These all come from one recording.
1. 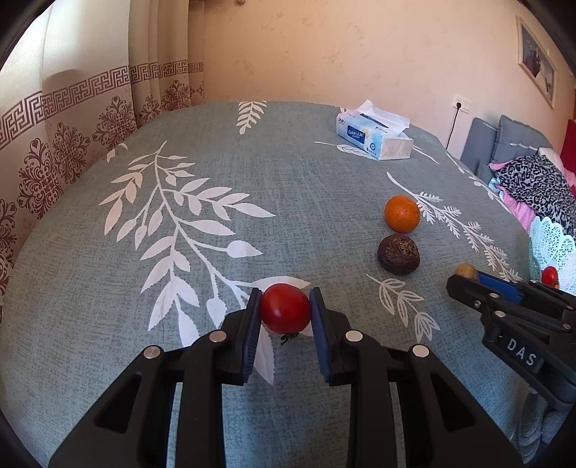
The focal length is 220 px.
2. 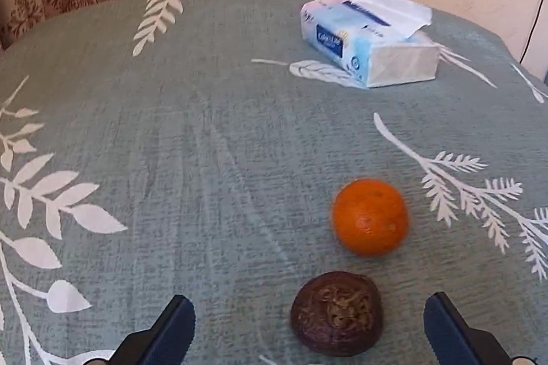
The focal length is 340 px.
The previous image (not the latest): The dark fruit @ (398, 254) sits 17 cm from the camera.
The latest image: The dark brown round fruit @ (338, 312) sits 13 cm from the camera.
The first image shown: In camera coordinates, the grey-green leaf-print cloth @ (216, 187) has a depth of 24 cm.
